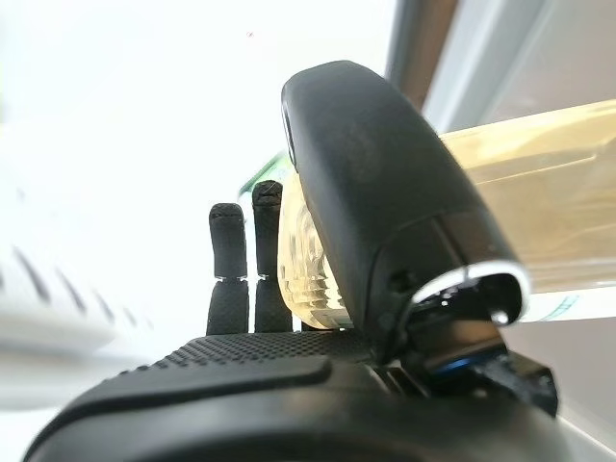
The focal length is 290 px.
The distance from the camera to the spot at pixel <468, 376> is 5.0 cm.
The distance from the camera to the spot at pixel <423, 82> is 34.1 cm.
The distance from the camera to the spot at pixel <612, 95> is 18.9 cm.
From the spot at pixel <612, 95> to the spot at pixel <468, 376> it is 25.0 cm.
